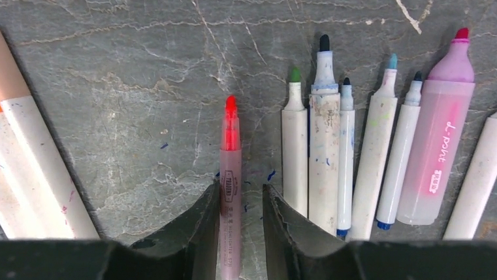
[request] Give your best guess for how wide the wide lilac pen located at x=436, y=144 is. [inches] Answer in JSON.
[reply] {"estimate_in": 0.9}
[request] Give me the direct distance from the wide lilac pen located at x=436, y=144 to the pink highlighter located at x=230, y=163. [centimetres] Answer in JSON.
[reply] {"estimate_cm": 10.6}
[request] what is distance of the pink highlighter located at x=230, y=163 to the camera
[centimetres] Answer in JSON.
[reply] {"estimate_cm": 13.9}
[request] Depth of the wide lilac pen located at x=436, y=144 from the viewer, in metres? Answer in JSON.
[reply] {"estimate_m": 0.144}
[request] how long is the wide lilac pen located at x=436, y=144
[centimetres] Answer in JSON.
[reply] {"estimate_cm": 10.3}
